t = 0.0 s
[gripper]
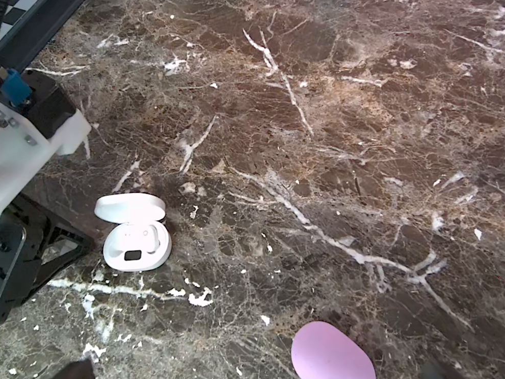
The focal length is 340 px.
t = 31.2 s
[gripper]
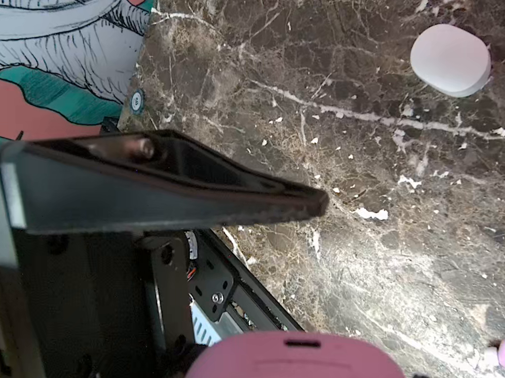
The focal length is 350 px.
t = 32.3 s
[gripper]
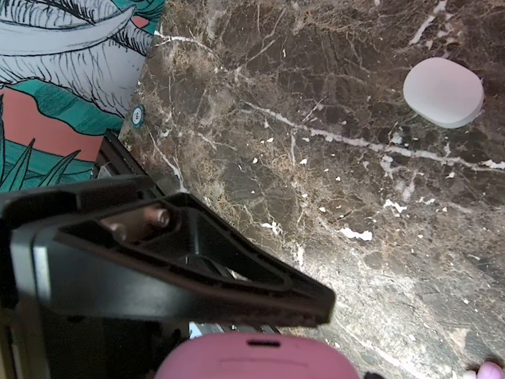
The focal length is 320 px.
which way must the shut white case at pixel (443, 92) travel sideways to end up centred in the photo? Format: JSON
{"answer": "left"}

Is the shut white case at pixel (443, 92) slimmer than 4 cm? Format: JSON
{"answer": false}

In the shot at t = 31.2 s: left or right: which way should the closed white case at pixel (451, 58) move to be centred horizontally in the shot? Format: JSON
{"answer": "left"}

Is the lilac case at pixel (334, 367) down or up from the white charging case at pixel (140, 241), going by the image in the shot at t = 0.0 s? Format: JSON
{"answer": "down"}

